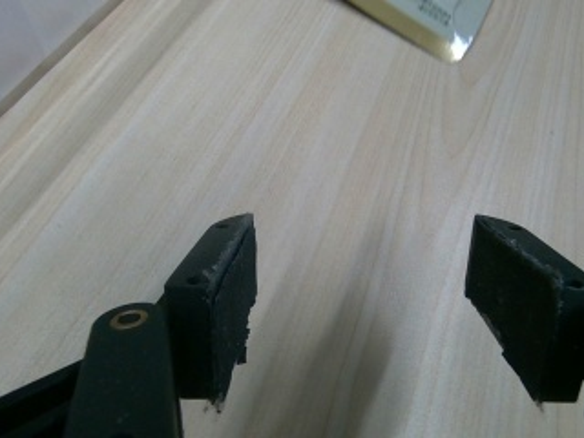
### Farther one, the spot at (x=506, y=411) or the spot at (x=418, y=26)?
Farther: the spot at (x=418, y=26)

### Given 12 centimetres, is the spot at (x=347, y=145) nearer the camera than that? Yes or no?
No

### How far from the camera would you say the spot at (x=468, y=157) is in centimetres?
Close to 15.9 centimetres.

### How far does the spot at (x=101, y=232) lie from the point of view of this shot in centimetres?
It's about 13.4 centimetres away.

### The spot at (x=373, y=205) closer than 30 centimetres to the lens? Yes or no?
Yes

